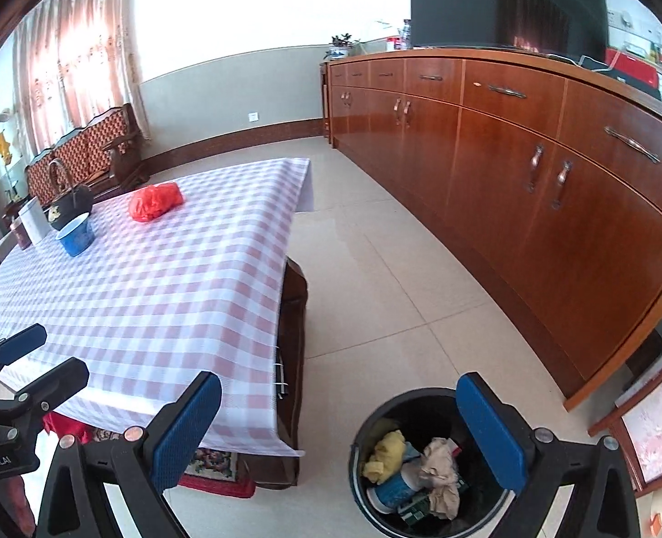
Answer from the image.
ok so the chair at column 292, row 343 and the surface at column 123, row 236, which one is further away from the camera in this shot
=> The chair at column 292, row 343
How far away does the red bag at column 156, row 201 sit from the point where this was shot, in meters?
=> Around 0.377 metres
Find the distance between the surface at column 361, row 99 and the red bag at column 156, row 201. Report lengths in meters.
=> Around 1.465 metres
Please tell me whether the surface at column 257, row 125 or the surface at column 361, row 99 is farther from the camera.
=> The surface at column 257, row 125
